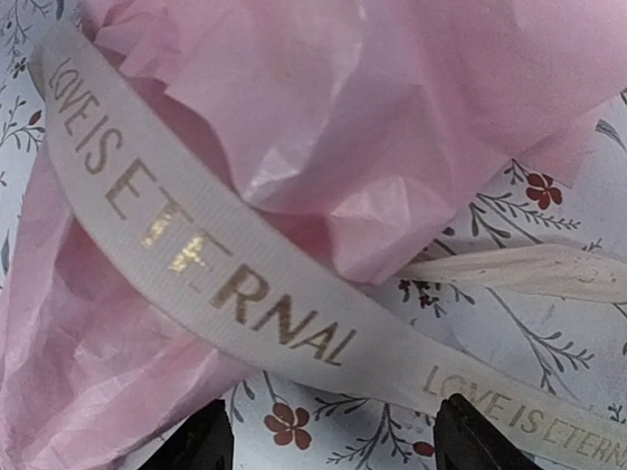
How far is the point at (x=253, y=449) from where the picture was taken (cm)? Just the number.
12.5
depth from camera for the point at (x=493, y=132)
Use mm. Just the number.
82
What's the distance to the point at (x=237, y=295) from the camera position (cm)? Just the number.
5.8
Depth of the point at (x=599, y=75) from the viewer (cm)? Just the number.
6.8
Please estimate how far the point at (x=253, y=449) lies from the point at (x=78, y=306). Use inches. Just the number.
3.7
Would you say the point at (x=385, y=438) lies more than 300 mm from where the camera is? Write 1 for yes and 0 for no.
0
